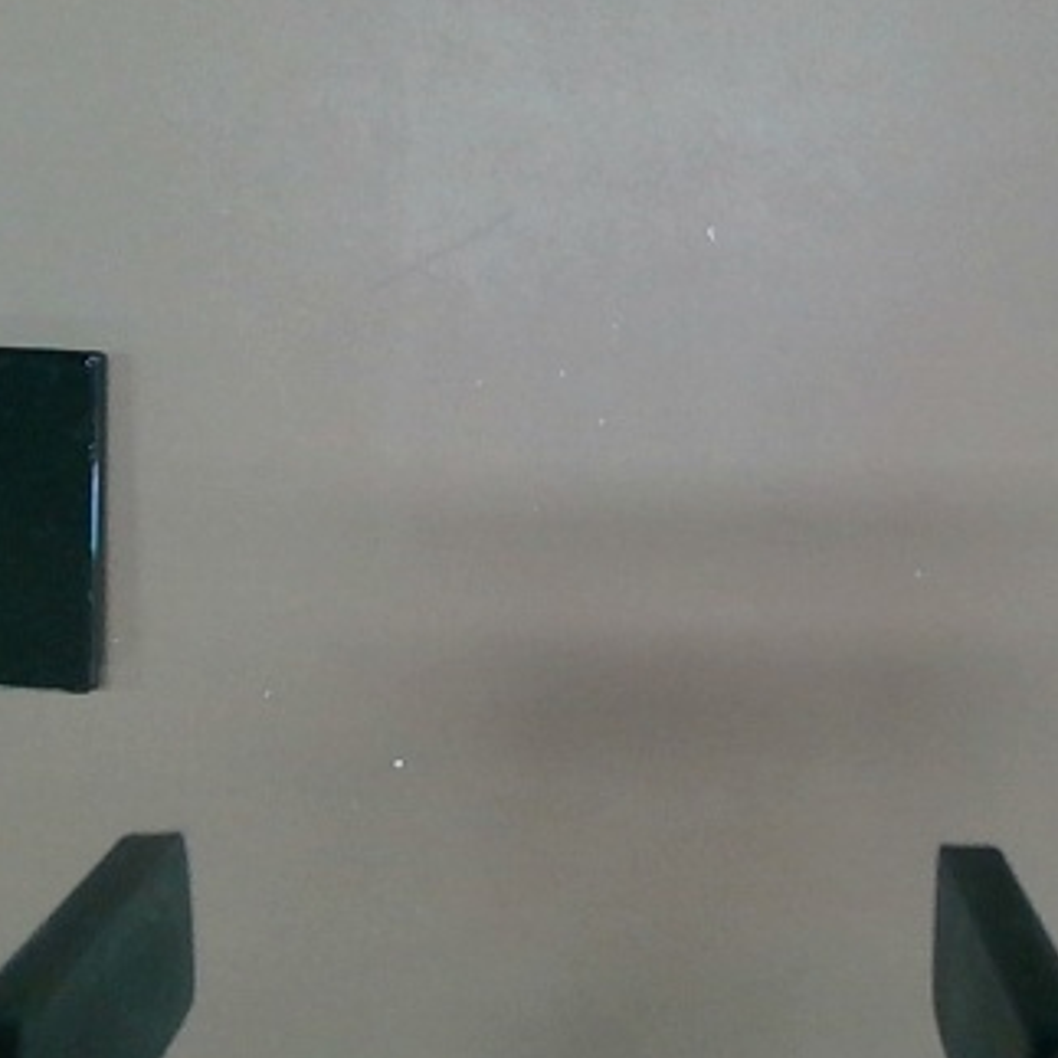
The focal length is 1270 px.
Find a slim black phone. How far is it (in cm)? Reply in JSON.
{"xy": [21, 470], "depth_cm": 57.4}
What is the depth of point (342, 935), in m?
0.60
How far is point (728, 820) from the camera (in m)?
0.59
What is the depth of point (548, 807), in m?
0.59
